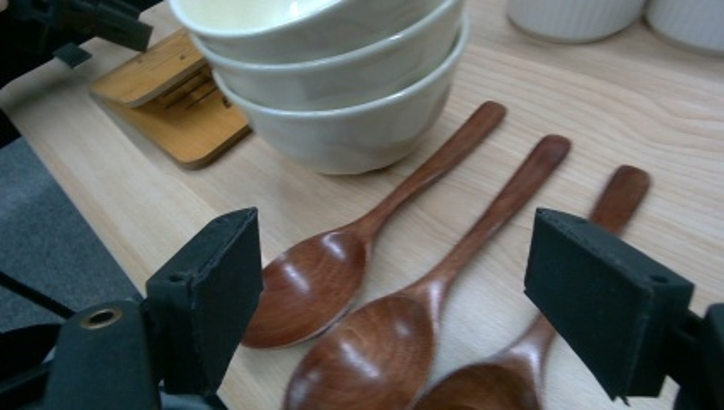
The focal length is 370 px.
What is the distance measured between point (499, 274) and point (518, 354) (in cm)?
3.4

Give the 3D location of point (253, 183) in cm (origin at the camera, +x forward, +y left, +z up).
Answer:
(21.4, 6.1, 1.3)

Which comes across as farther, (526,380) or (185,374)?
(526,380)

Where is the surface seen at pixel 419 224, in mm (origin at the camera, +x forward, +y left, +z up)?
(181, -29, -9)

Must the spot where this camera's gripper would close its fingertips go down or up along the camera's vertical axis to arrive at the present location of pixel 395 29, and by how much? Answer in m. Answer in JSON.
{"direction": "up", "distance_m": 0.068}

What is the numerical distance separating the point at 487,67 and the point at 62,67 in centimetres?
36.9

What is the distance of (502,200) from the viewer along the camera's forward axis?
17.6 centimetres

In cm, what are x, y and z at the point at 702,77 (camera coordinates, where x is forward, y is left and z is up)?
(21.1, -19.7, 7.3)

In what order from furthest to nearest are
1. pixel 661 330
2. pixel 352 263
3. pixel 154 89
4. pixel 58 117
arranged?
pixel 58 117 → pixel 154 89 → pixel 352 263 → pixel 661 330

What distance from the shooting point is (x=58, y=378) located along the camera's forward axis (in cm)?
5.0

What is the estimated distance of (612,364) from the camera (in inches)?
2.74

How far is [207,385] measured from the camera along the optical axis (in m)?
0.067

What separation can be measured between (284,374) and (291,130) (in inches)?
3.89

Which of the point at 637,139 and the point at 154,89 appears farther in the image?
the point at 154,89

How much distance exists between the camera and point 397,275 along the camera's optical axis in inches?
6.56

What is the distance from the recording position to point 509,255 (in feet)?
0.540

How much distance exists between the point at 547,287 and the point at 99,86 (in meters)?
0.326

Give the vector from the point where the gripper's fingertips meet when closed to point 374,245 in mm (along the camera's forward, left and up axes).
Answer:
(65, 2, -11)

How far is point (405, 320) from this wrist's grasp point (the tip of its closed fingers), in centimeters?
4.7

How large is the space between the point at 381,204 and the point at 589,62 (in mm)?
173

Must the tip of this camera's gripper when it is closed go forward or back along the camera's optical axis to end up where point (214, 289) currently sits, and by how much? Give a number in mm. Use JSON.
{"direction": "back", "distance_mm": 43}

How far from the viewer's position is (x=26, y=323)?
90.3cm

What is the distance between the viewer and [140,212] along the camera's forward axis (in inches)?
8.40

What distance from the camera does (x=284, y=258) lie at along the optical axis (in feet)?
0.539

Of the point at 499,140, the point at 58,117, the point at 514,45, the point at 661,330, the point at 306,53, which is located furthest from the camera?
the point at 58,117

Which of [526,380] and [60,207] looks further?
[60,207]

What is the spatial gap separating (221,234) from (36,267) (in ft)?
4.159
